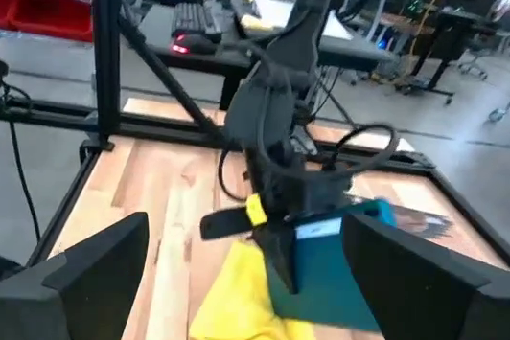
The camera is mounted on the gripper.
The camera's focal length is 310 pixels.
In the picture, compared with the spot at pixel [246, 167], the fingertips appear lower.
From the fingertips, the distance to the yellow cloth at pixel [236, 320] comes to 31.0 cm.
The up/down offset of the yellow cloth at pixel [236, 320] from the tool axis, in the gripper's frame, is 24.2 cm down.
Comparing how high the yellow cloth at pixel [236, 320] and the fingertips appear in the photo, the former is lower.
